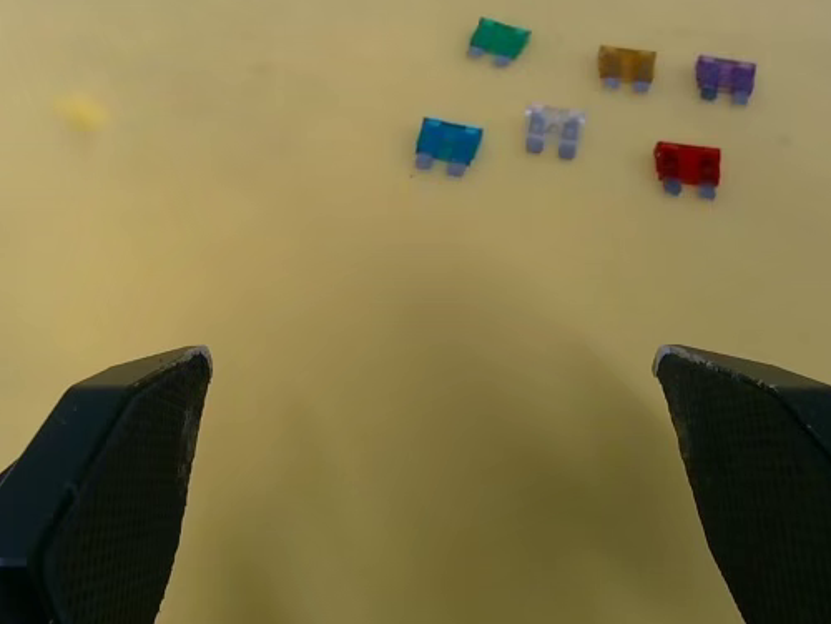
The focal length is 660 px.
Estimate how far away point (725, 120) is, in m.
0.206
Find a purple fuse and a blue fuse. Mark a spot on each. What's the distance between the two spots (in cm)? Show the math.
Purple fuse: at (732, 77), depth ≈ 21.3 cm
Blue fuse: at (444, 142), depth ≈ 19.8 cm
Difference in the image plane ≈ 10.0 cm
Depth difference = 21.3 − 19.8 = 1.5 cm
Straight-line distance = √(difference in the image plane² + depth difference²) = √(10.0² + 1.5²) = 10.1 cm
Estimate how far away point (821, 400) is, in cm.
7.1
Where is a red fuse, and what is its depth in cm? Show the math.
Pixel: (683, 163)
Edge pixels: (657, 167), (718, 173)
Span in pixels = √((718 − 657)² + (173 − 167)²) = 61 px
True span ≈ 1.7 cm
Depth = focal length × true span ÷ span in pixels = 660 × 1.7 ÷ 61 = 18.4 cm
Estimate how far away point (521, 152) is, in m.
0.200
